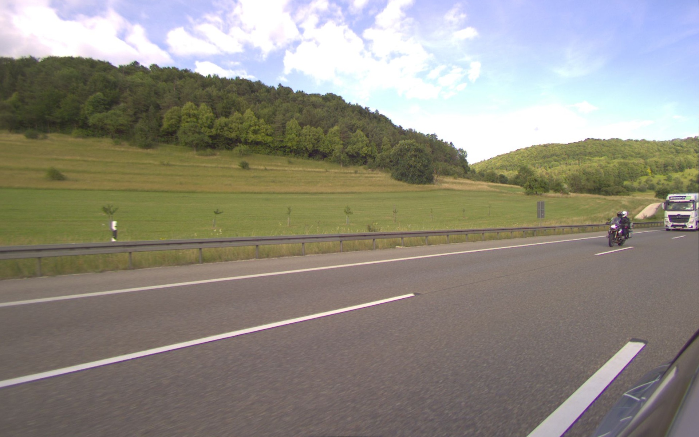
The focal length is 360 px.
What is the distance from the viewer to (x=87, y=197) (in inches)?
2258

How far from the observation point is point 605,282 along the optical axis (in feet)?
26.1

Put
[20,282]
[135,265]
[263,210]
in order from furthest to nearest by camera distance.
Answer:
[263,210] → [135,265] → [20,282]

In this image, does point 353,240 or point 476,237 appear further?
point 476,237

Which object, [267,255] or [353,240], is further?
[353,240]

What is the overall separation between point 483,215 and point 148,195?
6539 cm

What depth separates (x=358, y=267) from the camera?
10.4m

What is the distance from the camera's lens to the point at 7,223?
33549 mm

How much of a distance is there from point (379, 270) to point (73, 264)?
29.1 ft

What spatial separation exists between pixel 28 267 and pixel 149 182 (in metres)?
77.6

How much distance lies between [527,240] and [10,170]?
9983 cm

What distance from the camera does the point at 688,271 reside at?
9616mm

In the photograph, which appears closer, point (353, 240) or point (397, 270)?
point (397, 270)

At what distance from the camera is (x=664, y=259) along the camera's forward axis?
12348 mm

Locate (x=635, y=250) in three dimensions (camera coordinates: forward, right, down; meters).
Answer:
(15.27, 12.29, 1.49)

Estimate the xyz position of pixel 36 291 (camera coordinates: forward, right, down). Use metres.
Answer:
(6.92, -5.90, 1.41)

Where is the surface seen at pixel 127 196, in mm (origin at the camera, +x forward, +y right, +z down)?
(63457, -38053, -3063)

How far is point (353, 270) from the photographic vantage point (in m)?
9.70

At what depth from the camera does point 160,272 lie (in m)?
9.18

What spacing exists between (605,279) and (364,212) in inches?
2377

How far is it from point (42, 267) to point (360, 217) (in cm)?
5406

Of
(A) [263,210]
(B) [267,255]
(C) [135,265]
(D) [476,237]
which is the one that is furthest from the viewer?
(A) [263,210]

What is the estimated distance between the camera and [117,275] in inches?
345
